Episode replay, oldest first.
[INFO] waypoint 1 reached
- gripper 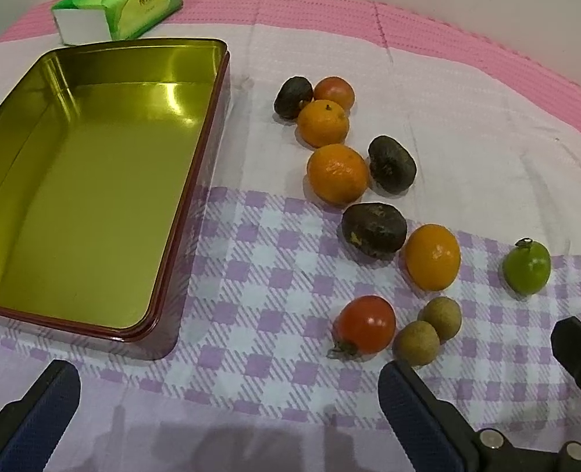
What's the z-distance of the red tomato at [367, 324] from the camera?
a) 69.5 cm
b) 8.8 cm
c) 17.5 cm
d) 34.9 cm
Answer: c
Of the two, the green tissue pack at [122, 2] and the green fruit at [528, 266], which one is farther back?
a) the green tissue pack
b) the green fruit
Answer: a
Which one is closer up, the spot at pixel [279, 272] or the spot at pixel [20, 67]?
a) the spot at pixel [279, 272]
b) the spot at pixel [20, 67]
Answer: a
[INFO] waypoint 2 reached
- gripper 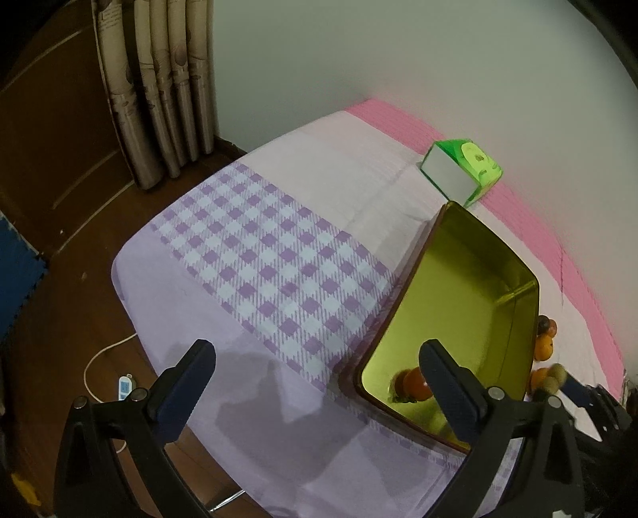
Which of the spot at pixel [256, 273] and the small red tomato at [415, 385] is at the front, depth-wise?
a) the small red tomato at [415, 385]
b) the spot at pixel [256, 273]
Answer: a
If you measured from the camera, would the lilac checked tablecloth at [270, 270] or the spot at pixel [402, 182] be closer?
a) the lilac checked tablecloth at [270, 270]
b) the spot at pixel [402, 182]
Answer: a
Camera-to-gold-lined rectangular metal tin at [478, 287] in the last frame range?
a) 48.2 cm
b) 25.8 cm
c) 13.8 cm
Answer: b
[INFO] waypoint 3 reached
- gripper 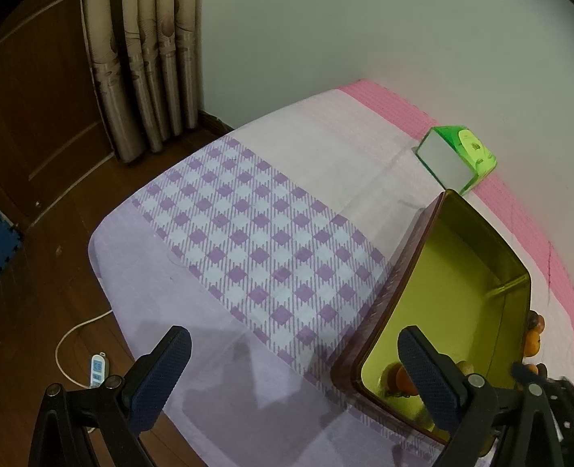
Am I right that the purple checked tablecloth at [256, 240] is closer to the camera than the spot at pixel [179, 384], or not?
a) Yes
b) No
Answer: b
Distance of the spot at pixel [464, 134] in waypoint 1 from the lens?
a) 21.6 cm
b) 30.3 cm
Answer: b
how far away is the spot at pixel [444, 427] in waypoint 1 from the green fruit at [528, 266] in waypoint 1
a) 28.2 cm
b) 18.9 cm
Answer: b
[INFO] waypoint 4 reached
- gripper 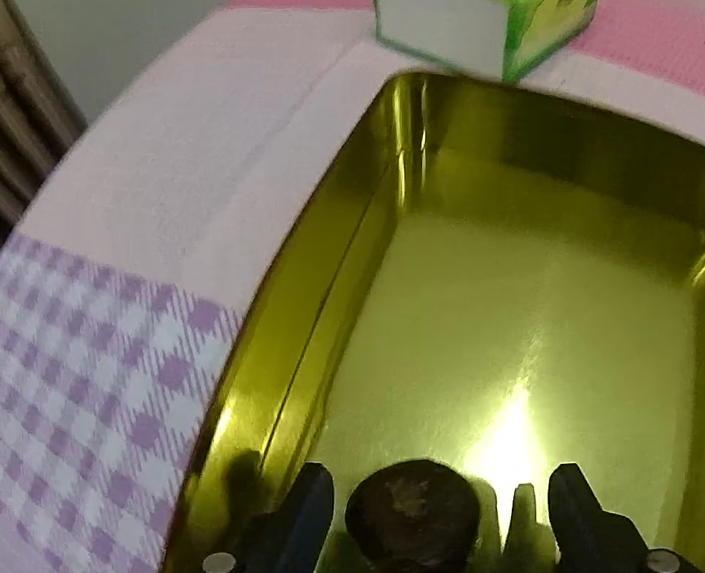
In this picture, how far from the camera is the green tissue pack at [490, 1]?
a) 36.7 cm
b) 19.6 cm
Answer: b
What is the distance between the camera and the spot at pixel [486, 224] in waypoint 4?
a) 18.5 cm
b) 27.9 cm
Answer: a
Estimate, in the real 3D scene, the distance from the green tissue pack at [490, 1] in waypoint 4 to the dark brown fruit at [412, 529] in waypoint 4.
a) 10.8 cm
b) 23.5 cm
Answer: b
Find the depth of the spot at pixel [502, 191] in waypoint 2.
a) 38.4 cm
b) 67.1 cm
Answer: a
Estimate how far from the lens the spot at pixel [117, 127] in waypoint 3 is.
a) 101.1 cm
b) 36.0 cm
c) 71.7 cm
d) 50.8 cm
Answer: c
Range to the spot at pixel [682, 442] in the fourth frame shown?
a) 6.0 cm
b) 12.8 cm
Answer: b
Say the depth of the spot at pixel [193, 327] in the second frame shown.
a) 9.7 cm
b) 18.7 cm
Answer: b
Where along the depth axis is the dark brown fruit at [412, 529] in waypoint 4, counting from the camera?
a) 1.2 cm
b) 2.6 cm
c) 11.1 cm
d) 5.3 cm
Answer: c
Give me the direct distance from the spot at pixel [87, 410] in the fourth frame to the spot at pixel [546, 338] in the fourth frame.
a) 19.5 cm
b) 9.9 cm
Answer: a
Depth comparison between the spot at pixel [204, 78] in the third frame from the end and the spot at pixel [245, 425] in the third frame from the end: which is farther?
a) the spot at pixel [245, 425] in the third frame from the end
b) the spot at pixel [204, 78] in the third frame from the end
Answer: b
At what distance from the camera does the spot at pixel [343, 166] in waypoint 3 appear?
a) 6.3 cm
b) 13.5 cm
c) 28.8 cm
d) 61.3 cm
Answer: c
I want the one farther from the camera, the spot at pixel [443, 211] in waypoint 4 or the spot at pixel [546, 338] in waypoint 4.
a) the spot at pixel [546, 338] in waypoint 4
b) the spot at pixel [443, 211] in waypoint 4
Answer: b
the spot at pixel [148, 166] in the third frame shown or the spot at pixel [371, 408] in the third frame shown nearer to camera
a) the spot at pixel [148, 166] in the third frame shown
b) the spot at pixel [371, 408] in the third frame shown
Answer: b
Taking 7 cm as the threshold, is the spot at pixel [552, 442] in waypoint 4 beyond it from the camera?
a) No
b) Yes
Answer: b
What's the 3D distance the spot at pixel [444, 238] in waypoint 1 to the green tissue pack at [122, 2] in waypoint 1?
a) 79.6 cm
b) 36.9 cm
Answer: b
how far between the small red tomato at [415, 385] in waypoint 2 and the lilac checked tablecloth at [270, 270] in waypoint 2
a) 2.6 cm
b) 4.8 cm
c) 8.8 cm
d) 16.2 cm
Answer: d
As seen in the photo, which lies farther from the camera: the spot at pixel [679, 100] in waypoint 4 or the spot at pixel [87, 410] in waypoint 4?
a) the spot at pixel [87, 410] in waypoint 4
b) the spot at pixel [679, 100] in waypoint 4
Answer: b
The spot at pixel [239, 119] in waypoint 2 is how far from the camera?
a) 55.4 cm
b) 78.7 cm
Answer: b
